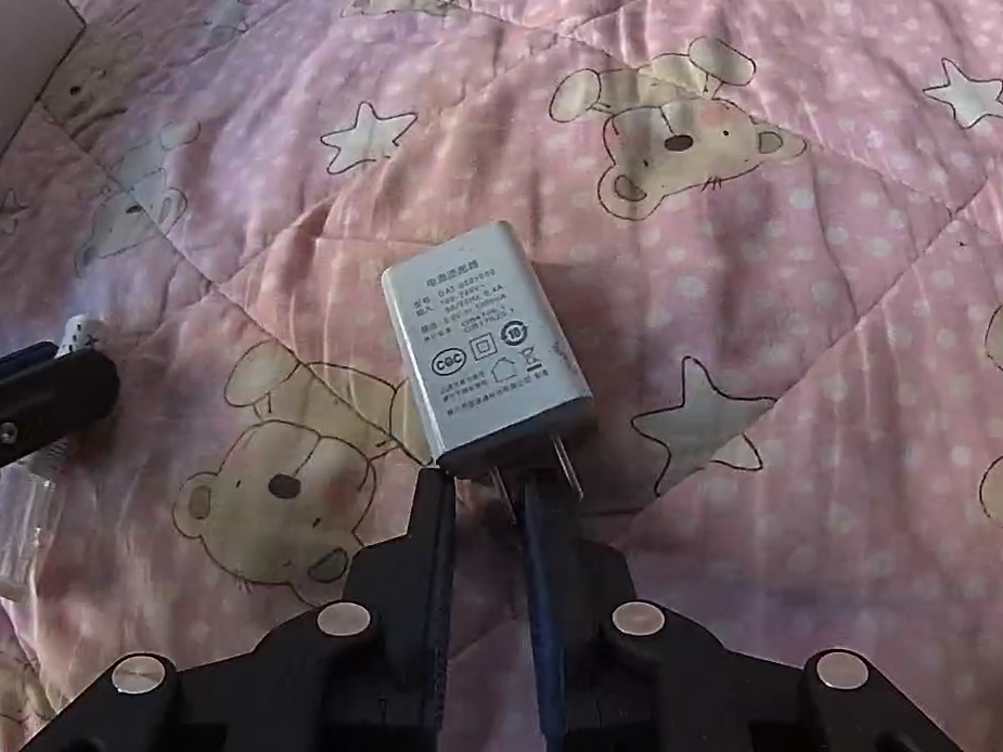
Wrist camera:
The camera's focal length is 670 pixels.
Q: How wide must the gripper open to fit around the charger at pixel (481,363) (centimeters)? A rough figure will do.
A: About 3 centimeters.
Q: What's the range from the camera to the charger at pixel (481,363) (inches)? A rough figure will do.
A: It's about 5 inches away.
